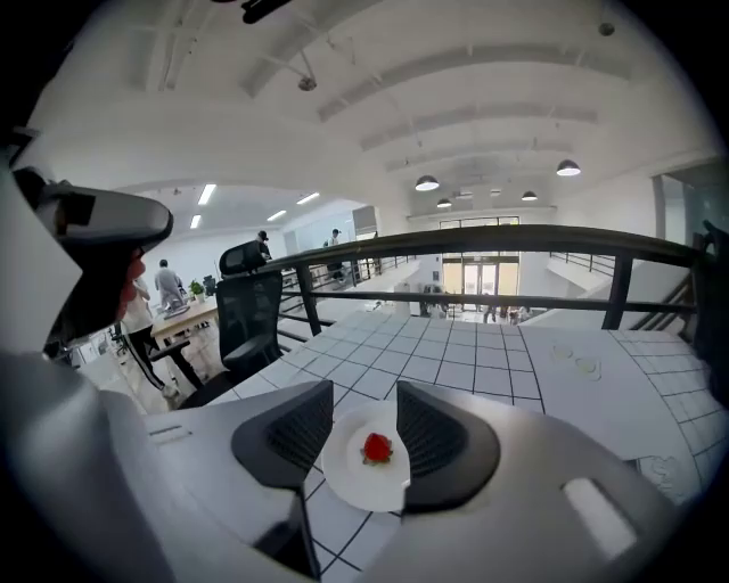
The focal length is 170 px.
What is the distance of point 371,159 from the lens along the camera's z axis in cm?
404.5

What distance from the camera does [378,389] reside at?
278mm

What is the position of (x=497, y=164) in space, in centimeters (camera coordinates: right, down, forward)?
(388.1, -385.5, 357.3)

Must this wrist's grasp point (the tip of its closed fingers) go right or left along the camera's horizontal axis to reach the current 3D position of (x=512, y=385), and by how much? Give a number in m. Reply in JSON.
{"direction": "right", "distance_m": 0.254}

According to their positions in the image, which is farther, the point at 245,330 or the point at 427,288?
the point at 427,288

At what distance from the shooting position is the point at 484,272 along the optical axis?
593.9 cm

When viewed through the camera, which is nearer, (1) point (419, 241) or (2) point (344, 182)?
(1) point (419, 241)

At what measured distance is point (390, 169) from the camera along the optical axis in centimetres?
458.3

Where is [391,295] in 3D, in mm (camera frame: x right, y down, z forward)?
(106, 1, 695)

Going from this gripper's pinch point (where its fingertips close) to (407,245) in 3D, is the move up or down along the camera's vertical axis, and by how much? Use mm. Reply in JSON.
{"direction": "up", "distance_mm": 223}

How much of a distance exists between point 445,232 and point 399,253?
0.17 m

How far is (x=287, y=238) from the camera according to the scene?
5931mm

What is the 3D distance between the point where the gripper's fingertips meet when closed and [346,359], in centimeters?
28.7

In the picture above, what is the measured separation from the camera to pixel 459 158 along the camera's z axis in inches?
152.01

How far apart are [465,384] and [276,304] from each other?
921mm

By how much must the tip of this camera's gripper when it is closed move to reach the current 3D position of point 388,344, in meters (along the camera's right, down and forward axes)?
(0.065, 0.068, 0.304)

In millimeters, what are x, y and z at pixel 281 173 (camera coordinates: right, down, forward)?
(-1279, -1868, 2159)

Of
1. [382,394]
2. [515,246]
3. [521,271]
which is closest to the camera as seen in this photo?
[382,394]

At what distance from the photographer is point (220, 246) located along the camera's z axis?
5023mm

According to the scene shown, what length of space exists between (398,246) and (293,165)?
114.30 inches

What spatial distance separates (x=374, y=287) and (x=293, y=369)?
4.20 meters

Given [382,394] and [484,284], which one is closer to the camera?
[382,394]

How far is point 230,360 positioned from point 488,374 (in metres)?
0.66

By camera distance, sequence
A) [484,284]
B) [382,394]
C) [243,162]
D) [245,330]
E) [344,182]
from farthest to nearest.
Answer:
[484,284] > [344,182] > [243,162] > [245,330] > [382,394]

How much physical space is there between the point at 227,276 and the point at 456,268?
7085mm

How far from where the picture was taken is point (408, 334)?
1.451 feet

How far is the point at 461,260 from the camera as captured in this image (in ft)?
20.39
